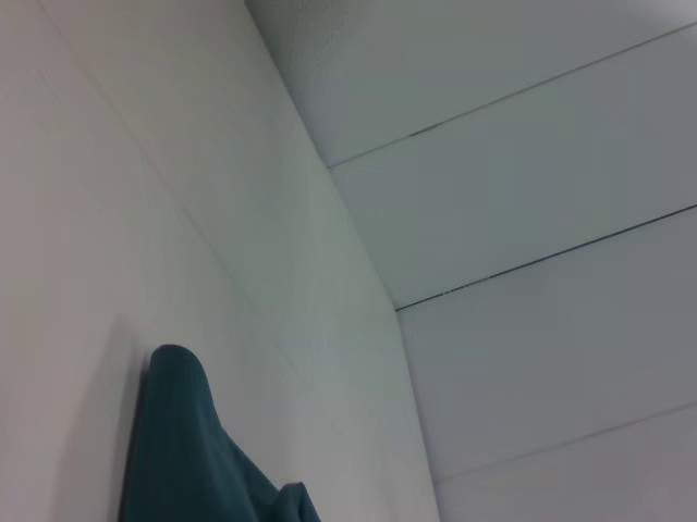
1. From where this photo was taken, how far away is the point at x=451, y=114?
1.069m or so.
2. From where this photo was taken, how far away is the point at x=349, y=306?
0.916m or so.
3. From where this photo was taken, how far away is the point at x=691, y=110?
1.084m or so.
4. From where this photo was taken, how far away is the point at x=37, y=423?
0.251m or so.
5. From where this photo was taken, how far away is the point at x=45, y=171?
0.314m or so.
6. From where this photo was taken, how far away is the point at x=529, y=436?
1.082m or so.
